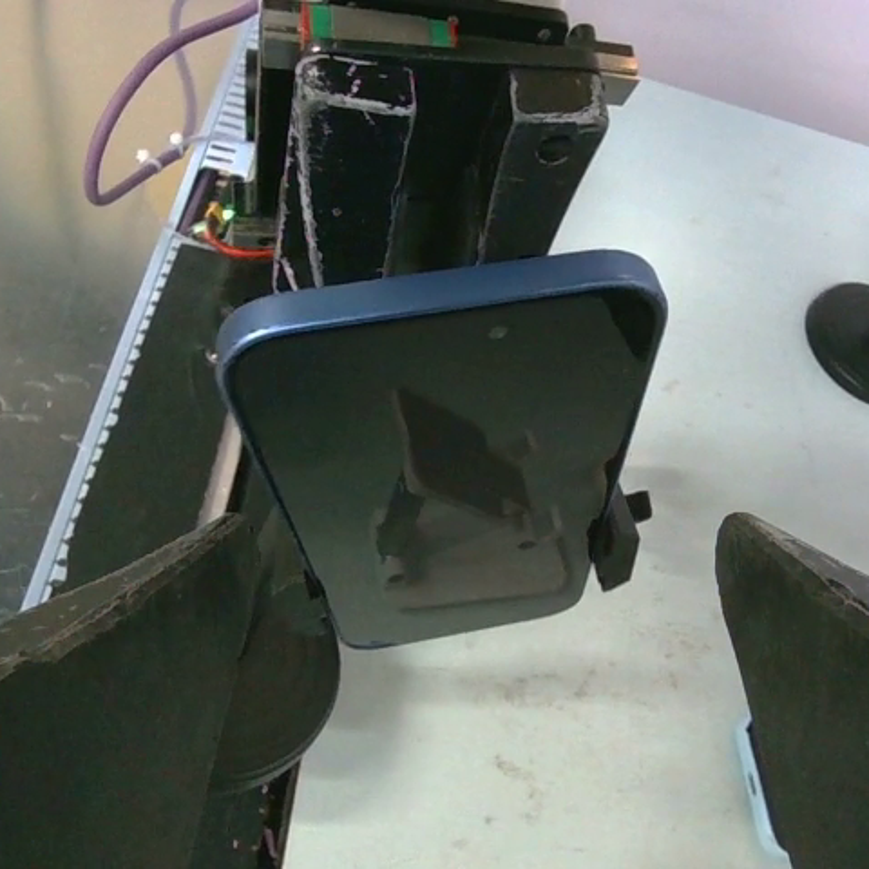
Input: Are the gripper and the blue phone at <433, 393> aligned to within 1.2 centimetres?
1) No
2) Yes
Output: 1
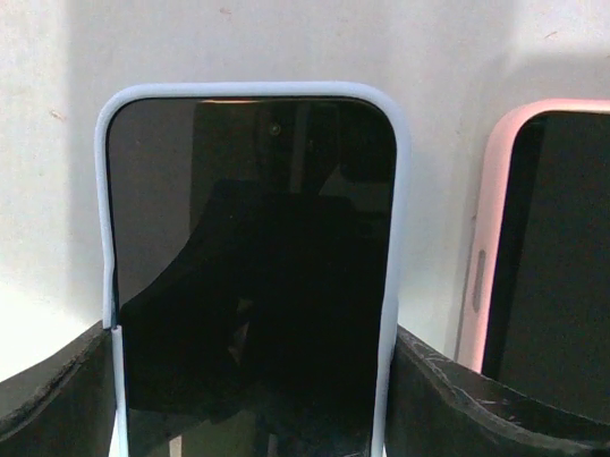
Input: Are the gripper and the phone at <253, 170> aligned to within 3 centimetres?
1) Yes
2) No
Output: 2
